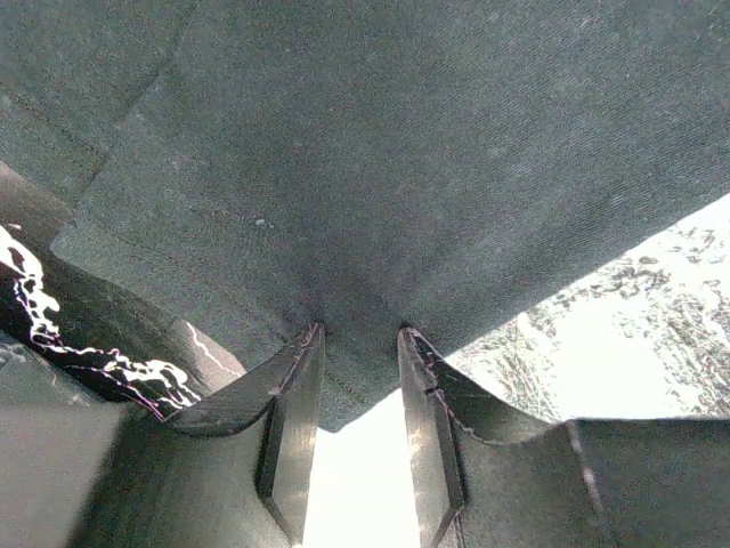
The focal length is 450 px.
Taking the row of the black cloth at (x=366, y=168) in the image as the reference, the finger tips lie below it.
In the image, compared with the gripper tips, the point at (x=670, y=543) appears lower.
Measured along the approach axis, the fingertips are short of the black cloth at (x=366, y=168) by 0.7 inches.
